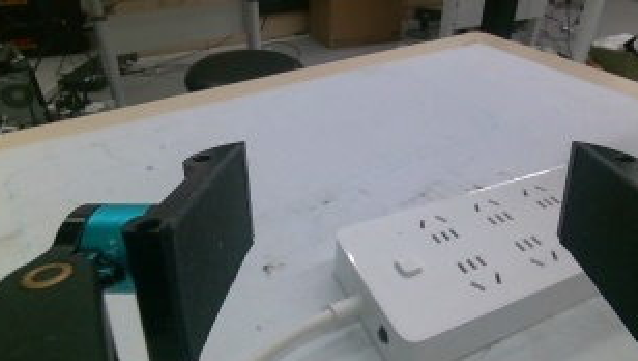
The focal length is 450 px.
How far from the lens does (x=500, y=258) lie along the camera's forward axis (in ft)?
0.807

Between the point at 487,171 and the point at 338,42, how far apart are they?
7.978 ft

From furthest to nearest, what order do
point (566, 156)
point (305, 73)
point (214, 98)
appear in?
point (305, 73) → point (214, 98) → point (566, 156)

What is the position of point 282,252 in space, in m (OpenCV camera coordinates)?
(-0.023, 0.046, 0.297)

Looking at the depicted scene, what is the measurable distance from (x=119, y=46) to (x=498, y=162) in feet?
5.569

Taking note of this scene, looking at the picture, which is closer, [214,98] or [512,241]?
[512,241]

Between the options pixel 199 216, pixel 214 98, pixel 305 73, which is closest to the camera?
pixel 199 216

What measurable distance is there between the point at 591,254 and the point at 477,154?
0.316m

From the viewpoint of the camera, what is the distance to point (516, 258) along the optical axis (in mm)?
246

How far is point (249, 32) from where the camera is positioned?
1.920 m

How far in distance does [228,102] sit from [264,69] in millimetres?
752

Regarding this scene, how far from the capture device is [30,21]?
2327mm

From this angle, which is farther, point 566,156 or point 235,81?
point 235,81

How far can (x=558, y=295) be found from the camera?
0.775 ft

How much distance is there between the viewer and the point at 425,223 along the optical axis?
0.891 feet

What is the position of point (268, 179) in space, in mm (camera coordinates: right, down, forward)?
(-39, -1, 366)

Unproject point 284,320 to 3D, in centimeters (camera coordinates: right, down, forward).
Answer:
(-1.8, 7.7, 25.3)

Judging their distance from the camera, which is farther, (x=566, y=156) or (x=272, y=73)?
(x=272, y=73)

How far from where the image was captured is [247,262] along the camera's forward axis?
29.0 centimetres

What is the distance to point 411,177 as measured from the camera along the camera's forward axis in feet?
1.198

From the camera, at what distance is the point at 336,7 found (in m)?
2.546

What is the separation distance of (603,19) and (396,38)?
1544 mm

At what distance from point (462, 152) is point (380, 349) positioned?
0.225 m
